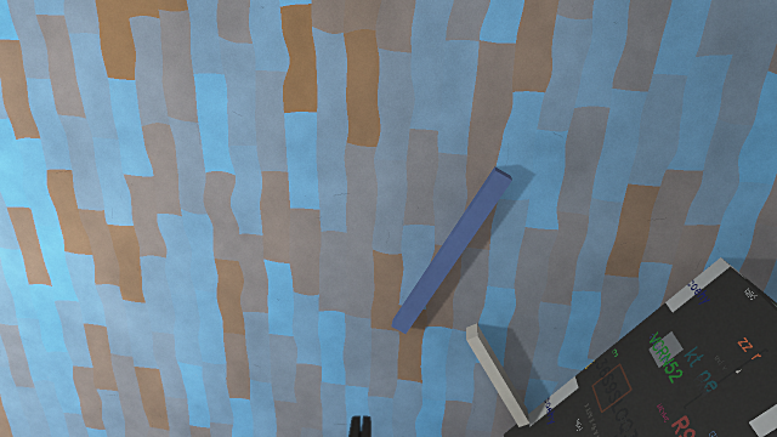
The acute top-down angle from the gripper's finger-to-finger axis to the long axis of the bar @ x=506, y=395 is 60°.
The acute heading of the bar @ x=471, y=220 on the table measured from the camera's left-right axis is 62°.
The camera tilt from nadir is 24°.
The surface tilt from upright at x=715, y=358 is 0°.
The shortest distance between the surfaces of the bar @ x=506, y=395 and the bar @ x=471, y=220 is 4.2 centimeters.
